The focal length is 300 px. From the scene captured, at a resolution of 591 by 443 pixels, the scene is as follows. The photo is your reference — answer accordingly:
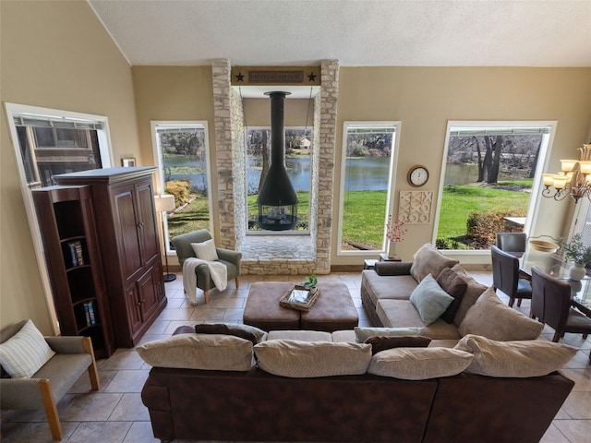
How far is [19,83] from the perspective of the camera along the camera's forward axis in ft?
9.18

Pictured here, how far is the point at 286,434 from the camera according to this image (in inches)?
90.7

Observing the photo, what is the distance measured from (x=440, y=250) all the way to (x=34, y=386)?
20.0 feet

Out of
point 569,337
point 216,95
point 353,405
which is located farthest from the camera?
point 216,95

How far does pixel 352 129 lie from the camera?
204 inches

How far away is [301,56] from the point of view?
4.69 m

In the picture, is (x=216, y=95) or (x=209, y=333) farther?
(x=216, y=95)

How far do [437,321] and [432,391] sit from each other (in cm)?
124

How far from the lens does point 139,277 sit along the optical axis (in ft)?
12.1

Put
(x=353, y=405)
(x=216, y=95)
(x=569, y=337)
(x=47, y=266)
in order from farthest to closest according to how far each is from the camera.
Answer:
(x=216, y=95)
(x=569, y=337)
(x=47, y=266)
(x=353, y=405)

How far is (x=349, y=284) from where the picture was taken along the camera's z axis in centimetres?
523

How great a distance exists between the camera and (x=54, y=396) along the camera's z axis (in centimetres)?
239

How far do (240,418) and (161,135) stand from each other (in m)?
4.70

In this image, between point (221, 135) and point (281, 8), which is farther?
point (221, 135)

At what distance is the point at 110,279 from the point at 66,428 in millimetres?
1354

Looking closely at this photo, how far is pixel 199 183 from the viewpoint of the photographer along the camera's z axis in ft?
18.3

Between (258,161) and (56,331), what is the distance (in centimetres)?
465

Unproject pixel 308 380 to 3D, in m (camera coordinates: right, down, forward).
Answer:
(0.10, 1.13, 2.12)

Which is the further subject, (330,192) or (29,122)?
(330,192)

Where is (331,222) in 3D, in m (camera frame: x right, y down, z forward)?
(0.67, 0.03, 5.50)

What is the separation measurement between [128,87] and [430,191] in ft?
17.9

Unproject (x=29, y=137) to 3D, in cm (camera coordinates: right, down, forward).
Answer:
(-271, -86, 303)

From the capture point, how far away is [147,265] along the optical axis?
3916 millimetres
